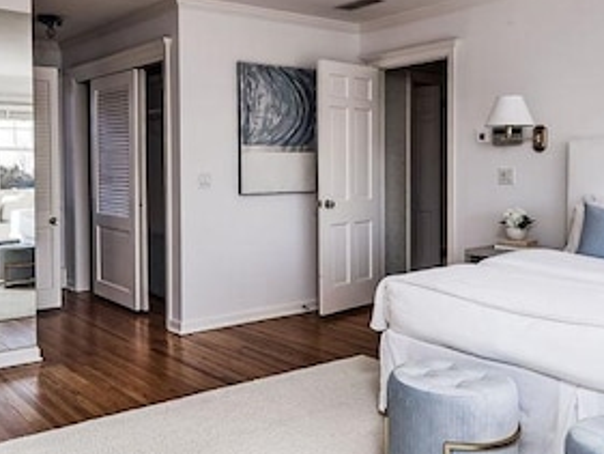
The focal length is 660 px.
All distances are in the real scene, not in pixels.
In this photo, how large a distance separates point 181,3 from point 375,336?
2.82m

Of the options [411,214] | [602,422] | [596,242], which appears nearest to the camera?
[602,422]

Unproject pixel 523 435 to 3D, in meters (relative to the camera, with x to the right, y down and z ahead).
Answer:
(0.86, 0.81, 2.70)

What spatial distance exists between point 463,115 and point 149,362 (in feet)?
9.61

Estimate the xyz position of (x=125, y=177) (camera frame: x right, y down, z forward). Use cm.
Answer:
(-154, -44, 563)

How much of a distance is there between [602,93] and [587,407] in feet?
8.08

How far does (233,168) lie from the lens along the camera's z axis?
513 cm

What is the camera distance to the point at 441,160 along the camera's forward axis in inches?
268

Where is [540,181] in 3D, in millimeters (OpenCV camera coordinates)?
(1629, -322, 4610)

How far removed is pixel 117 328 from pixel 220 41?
7.75 ft

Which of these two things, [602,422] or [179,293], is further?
[179,293]

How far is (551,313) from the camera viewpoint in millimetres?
2593

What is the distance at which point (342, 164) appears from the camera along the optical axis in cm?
547

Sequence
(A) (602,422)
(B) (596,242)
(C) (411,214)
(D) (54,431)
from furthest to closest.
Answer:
(C) (411,214) > (B) (596,242) > (D) (54,431) > (A) (602,422)

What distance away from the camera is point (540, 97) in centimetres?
456

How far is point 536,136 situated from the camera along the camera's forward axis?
459 cm

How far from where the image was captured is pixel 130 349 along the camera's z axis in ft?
14.9

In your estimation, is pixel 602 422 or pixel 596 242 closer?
pixel 602 422

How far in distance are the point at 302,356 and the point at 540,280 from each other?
1820 mm

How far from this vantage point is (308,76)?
5494mm

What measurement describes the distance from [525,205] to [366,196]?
145 centimetres

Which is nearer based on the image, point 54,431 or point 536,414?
point 536,414

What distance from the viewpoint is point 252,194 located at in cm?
525
